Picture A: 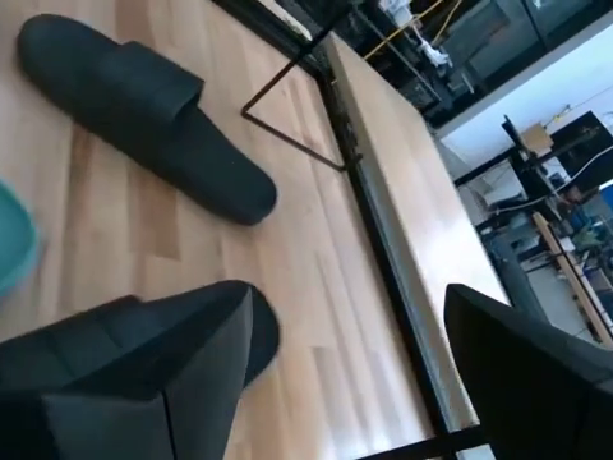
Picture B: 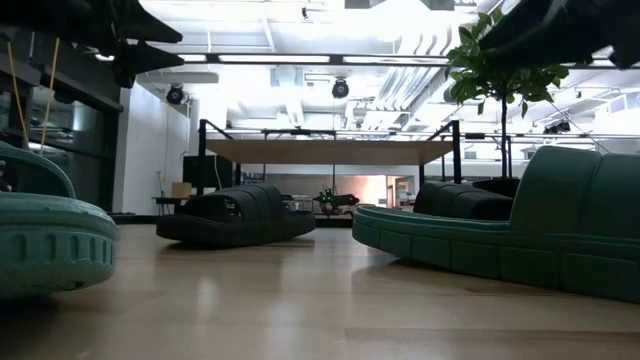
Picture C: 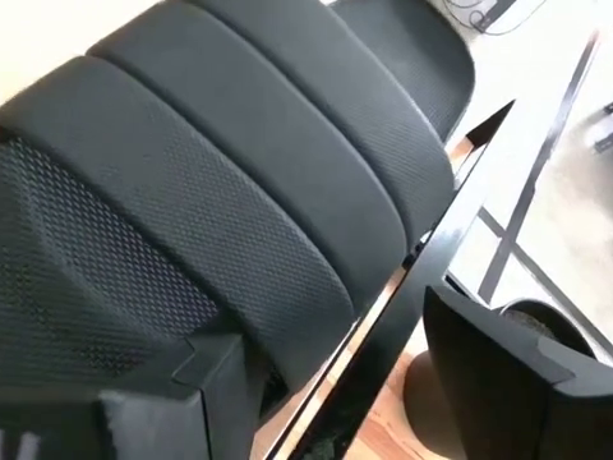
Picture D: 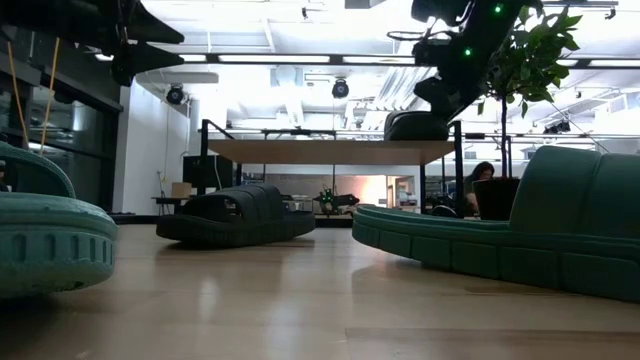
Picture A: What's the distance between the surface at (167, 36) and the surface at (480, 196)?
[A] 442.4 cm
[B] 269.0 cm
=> [A] 442.4 cm
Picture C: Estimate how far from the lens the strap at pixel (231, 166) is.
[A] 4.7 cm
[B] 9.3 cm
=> [B] 9.3 cm
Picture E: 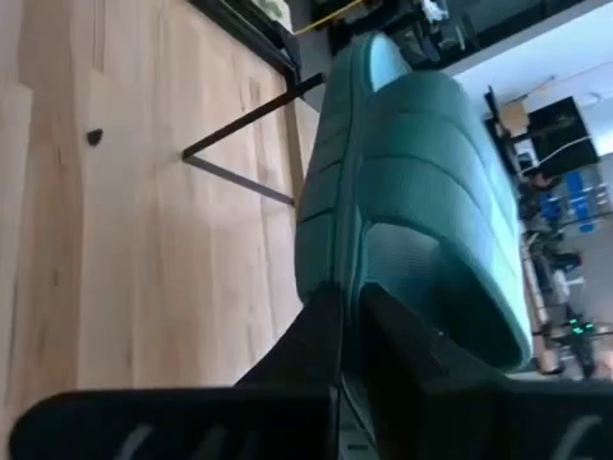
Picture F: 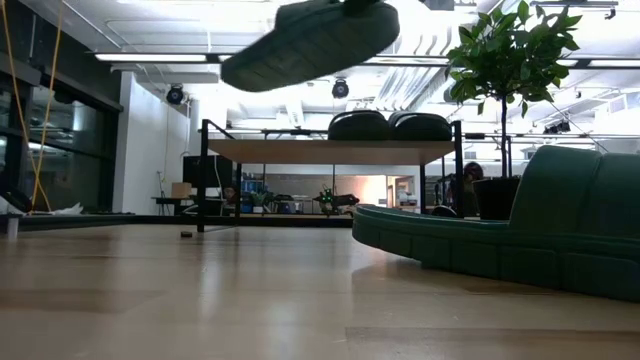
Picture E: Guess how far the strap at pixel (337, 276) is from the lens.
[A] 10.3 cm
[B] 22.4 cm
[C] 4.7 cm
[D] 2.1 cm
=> [A] 10.3 cm
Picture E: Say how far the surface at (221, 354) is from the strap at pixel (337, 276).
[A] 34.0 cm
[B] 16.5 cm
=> [A] 34.0 cm
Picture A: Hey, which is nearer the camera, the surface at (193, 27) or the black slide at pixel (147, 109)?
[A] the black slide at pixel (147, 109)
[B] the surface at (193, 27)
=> [A] the black slide at pixel (147, 109)
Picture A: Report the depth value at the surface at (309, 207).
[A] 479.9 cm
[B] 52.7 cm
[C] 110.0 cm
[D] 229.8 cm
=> [B] 52.7 cm
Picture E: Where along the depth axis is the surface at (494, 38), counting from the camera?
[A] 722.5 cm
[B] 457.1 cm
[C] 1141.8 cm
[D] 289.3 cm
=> [B] 457.1 cm
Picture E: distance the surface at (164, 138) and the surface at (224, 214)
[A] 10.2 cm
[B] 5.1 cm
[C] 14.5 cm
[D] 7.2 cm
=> [A] 10.2 cm
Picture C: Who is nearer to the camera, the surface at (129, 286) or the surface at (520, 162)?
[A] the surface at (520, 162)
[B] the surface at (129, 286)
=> [B] the surface at (129, 286)
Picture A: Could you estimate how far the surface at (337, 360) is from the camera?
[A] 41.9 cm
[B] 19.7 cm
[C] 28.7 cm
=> [A] 41.9 cm
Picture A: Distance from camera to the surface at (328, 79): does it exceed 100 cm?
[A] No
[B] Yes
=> [A] No
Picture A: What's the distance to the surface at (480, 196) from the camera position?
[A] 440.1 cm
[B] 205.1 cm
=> [A] 440.1 cm
